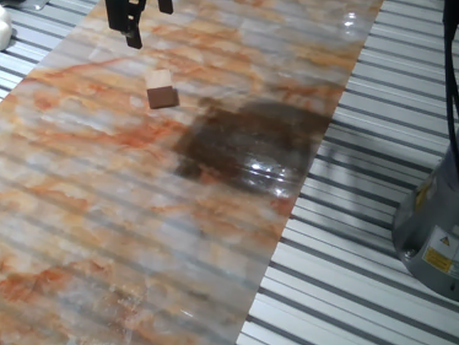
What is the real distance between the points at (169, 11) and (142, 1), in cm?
9.9
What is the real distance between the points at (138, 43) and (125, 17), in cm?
5.9
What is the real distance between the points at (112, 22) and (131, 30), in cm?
3.2
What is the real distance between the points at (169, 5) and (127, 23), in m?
0.12
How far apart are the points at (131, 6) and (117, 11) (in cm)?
3.2
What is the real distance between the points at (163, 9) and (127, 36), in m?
0.10
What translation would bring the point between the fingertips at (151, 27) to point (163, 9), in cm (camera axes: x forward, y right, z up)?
2.3, 1.6, 3.3
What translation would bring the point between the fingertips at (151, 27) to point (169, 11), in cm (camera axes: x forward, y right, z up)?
2.1, 2.5, 2.8
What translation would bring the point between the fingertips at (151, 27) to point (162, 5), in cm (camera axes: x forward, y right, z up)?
1.9, 1.4, 3.7
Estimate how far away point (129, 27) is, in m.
0.76
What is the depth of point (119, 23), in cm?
75.1
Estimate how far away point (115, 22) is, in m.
0.75
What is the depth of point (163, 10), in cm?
85.7
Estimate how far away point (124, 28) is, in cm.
74.7
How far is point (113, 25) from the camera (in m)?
0.75
